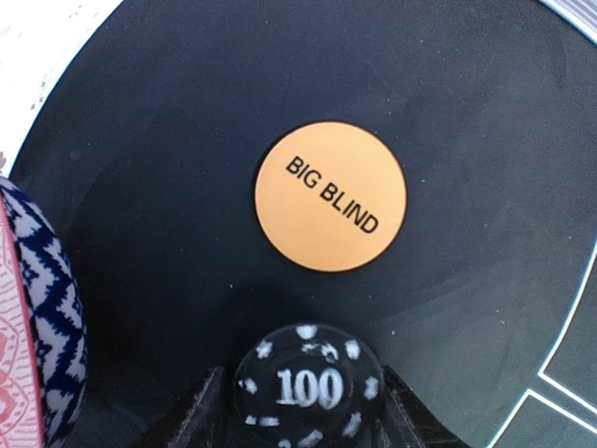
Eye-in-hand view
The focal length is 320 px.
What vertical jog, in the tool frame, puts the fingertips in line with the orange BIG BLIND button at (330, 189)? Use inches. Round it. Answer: up by 2 inches
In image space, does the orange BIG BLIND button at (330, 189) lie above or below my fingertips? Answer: above
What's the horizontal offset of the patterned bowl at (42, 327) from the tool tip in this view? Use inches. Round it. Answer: left by 2 inches
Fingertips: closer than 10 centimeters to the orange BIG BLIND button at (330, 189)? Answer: yes
